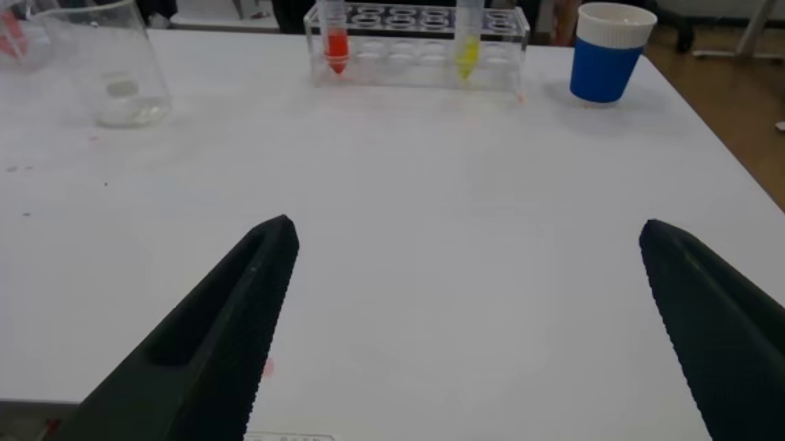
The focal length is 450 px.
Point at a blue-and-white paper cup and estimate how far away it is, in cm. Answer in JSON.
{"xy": [614, 28], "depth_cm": 43.1}
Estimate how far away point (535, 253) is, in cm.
31.8
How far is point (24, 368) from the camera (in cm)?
23.7
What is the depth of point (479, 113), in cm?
47.5
